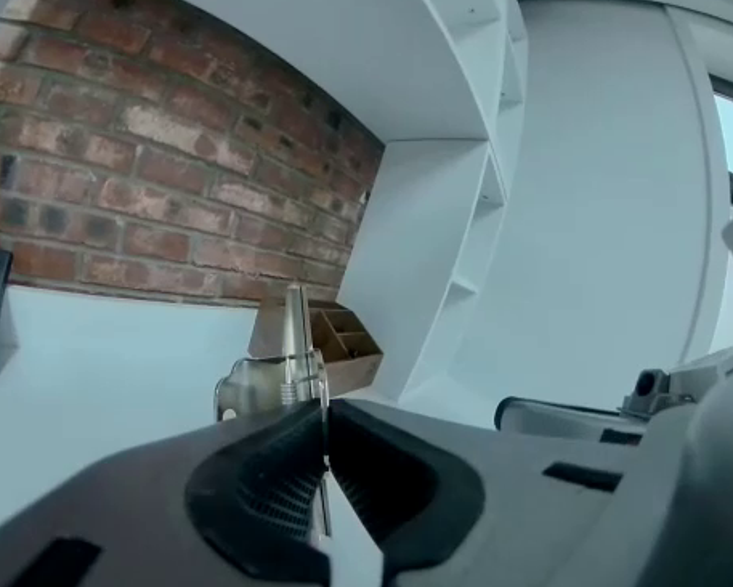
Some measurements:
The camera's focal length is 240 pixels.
Does the point at x=372, y=127 sit beyond the 1000 mm mark from the camera?
(1) No
(2) Yes
1
Depth of the point at x=321, y=228 from the viewer?
(1) 558 mm
(2) 214 mm
(3) 346 mm
(4) 902 mm
1
Order the point at x=267, y=193 and the point at x=121, y=411 by distance to the camera: which is closest?
(1) the point at x=267, y=193
(2) the point at x=121, y=411
2
Need depth of the point at x=475, y=355 from the camera.
(1) 2898 mm
(2) 6075 mm
(3) 659 mm
(4) 1382 mm
3
